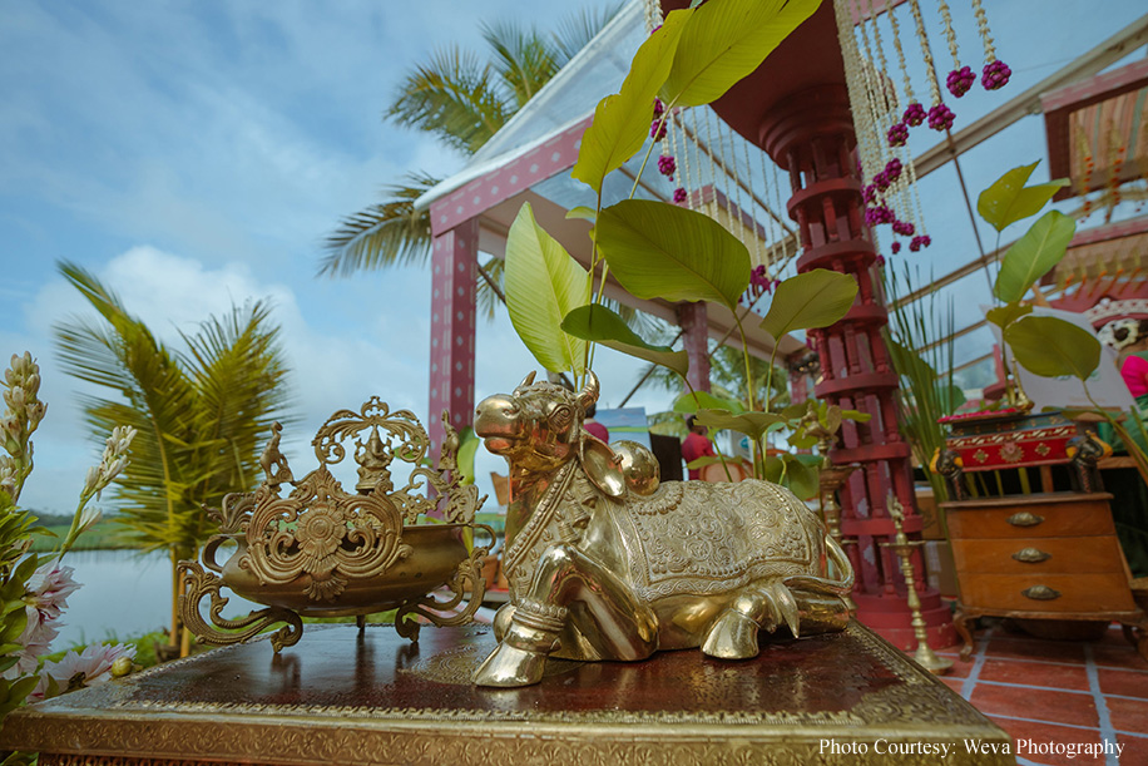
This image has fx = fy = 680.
width of the ornate brass urli vessel? Give it in millimetres. Answer in JSON. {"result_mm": 438}
Teleop here, how wide is the brass nandi bull statue so I can set the jaws? Give it in millimetres. Answer in JSON. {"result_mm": 263}
between the red carved pillar seen at [851, 355] and the ornate brass urli vessel which is further from camera
Answer in JSON. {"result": "red carved pillar"}
